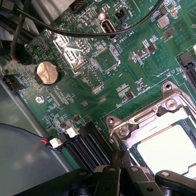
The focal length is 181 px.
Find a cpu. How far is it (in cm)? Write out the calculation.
Pixel: (170, 148)
Opposite edges: (148, 166), (191, 141)
Size in pixels = sqrt((191 - 148)^2 + (166 - 141)^2) = 50 px
True size ≈ 4.3 cm
Depth = focal length * true size / size in pixels = 181 * 4.3 / 50 = 15.6 cm
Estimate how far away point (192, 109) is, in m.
0.143
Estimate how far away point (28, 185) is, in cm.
13.6
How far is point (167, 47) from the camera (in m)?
0.138
